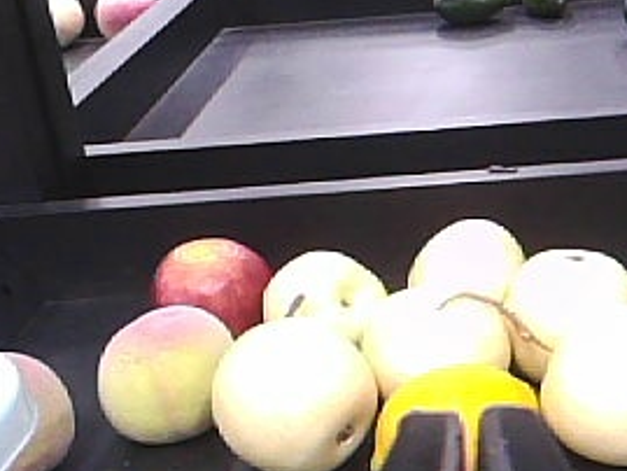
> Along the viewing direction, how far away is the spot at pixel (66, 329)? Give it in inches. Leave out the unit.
33.2
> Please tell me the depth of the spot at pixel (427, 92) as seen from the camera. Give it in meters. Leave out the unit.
1.232
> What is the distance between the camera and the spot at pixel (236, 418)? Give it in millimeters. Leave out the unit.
605
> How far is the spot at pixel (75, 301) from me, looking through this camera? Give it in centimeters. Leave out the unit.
88.2
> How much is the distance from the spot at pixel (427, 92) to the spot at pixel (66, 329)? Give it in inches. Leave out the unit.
21.0
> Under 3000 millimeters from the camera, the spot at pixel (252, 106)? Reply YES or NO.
YES
